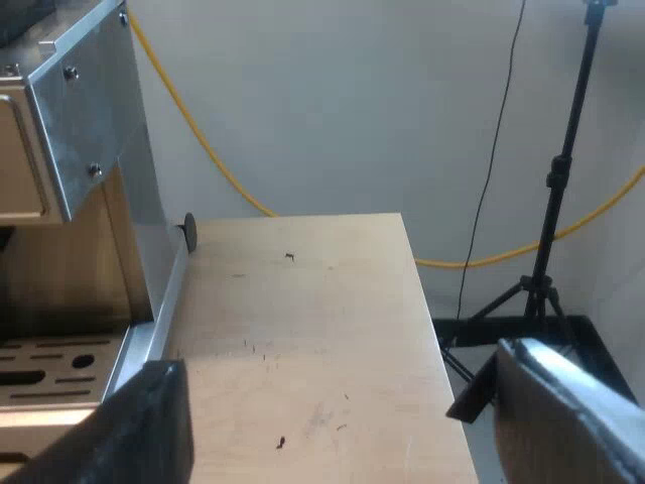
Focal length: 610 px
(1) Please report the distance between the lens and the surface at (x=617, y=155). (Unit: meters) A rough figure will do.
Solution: approx. 1.35 meters
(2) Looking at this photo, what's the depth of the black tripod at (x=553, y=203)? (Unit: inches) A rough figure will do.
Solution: approx. 45 inches
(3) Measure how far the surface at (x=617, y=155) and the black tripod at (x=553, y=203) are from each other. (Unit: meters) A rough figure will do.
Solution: approx. 0.32 meters
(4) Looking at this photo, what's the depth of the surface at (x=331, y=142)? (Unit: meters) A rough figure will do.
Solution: approx. 1.29 meters
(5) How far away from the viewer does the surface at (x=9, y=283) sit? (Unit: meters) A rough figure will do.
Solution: approx. 0.56 meters
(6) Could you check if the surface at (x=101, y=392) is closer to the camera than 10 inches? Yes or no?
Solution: no
